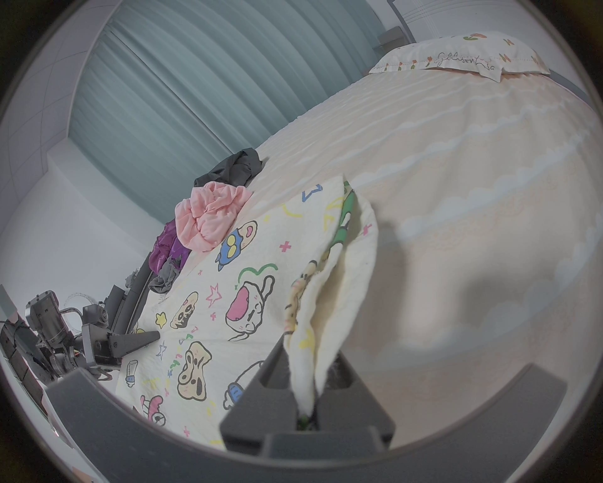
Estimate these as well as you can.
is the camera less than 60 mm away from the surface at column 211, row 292 no
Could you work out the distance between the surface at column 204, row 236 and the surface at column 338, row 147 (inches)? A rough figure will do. Best guess: 12 in.
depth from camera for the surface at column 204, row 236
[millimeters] The depth is 288 mm.
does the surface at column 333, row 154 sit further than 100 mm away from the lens yes
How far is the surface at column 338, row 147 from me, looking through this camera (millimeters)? Around 241 mm.
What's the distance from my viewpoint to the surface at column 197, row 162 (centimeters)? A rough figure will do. Close to 135 cm.
